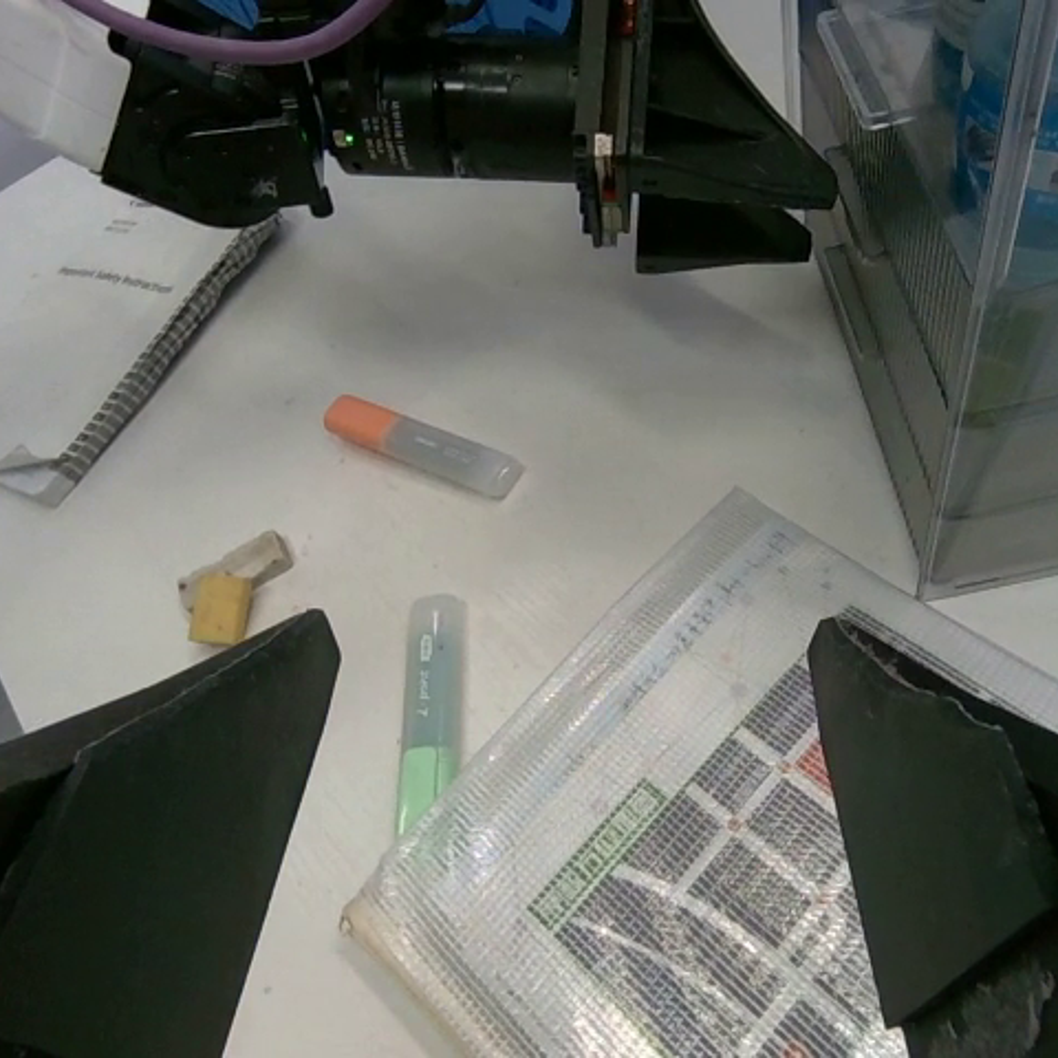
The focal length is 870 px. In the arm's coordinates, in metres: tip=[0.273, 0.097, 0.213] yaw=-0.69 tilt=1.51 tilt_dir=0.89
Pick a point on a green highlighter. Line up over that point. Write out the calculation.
Green highlighter: pixel (437, 618)
Where the gripper would land: (687, 895)
Offset right in the image ≈ -0.110 m
Offset up in the image ≈ 0.128 m
Image right, in the arm's axes = (cos(yaw), sin(yaw)) = (cos(-0.69), sin(-0.69)) = (0.771, -0.637)
Image up, in the arm's axes = (-sin(yaw), cos(yaw)) = (0.637, 0.771)
Move = offset right * image right + offset up * image up = -0.110 * (0.771, -0.637) + 0.128 * (0.637, 0.771) = (-0.003, 0.169) m
New position = tip + move = (0.273, 0.097) + (-0.003, 0.169) = (0.270, 0.266) m
Distance to move = sqrt((-0.003)^2 + 0.169^2) = 0.169 m
Lined up before the move (within 0.02 m)? 0.169 >= 0.02, so no
